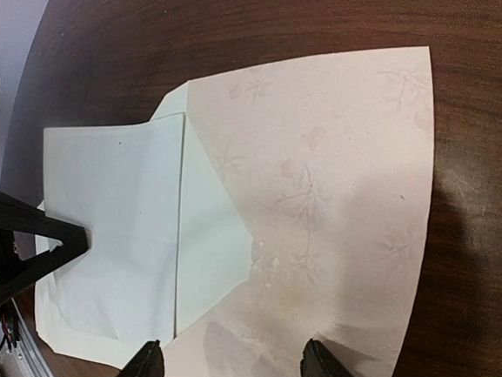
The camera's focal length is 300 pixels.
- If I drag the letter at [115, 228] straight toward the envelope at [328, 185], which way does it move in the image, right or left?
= right
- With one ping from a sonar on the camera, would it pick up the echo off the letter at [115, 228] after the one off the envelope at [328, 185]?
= yes
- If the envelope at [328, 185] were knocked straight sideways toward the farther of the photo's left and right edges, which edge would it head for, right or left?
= left
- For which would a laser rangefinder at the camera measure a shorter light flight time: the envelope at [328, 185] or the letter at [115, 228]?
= the envelope
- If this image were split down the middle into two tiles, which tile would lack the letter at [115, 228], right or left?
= right
